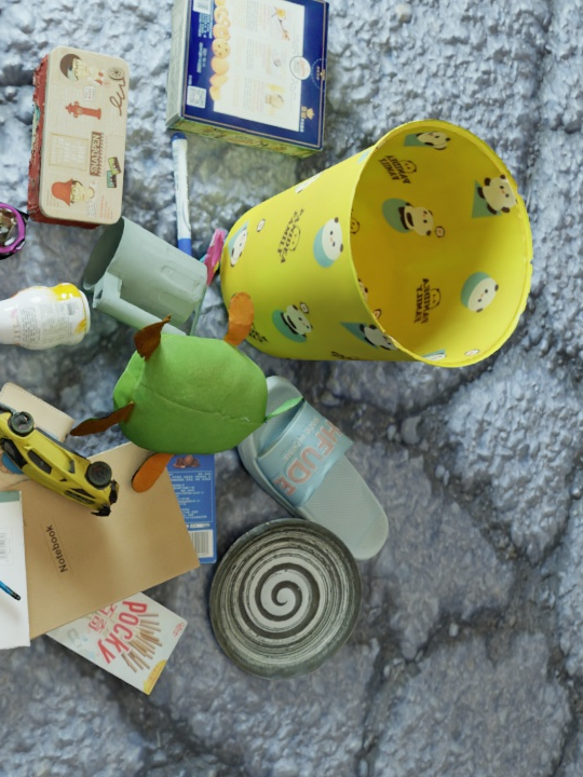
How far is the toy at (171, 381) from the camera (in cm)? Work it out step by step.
Edge pixels: (70, 433), (240, 351)
Physical span parallel to the image plane ≈ 18.5 cm
Span in pixels = √((240 - 70)² + (433 - 351)²) = 189 px
Focal length ≈ 990 px
Distance from the camera = focal length × physical span / span in pixels = 990 × 18.5 / 189 = 96.9 cm
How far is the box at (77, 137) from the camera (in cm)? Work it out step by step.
Edge pixels: (82, 49), (72, 226)
Physical span parallel to the image plane ≈ 18.0 cm
Span in pixels = √((82 - 72)² + (226 - 49)²) = 177 px
Distance from the camera = focal length × physical span / span in pixels = 990 × 18.0 / 177 = 100.7 cm
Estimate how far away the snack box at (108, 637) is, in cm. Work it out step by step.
Edge pixels: (48, 632), (151, 692)
Physical span parallel to the image plane ≈ 12.1 cm
Span in pixels = √((151 - 48)² + (692 - 632)²) = 119 px
Distance from the camera = focal length × physical span / span in pixels = 990 × 12.1 / 119 = 100.7 cm
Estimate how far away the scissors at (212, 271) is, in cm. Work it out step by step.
Edge pixels: (219, 228), (194, 332)
Physical span parallel to the image plane ≈ 11.6 cm
Span in pixels = √((219 - 194)² + (332 - 228)²) = 107 px
Distance from the camera = focal length × physical span / span in pixels = 990 × 11.6 / 107 = 107.3 cm
